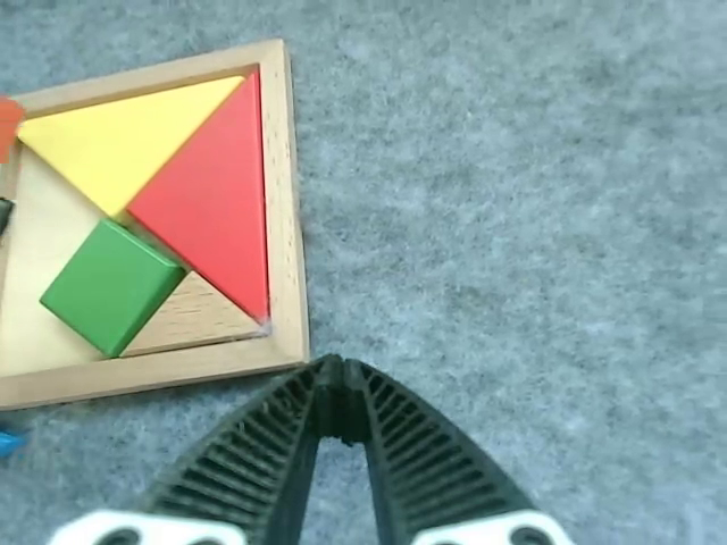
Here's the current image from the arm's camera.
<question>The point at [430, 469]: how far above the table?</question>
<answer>0.050 m</answer>
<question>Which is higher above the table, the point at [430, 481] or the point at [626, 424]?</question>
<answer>the point at [430, 481]</answer>
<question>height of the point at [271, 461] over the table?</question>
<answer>0.053 m</answer>
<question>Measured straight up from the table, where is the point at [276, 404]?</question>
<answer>0.041 m</answer>
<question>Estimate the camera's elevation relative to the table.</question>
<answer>0.146 m</answer>
